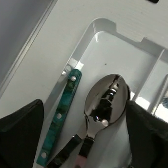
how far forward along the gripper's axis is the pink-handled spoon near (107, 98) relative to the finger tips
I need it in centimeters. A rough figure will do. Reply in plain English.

Something like 3 centimeters.

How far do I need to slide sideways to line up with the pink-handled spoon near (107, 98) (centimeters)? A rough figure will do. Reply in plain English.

Roughly 2 centimeters right for the pink-handled spoon near (107, 98).

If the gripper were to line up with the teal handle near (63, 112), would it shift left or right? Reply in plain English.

Left, judging by the image.

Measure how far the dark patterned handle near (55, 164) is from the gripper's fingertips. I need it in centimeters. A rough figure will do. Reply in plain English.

My estimate: 10 centimeters.

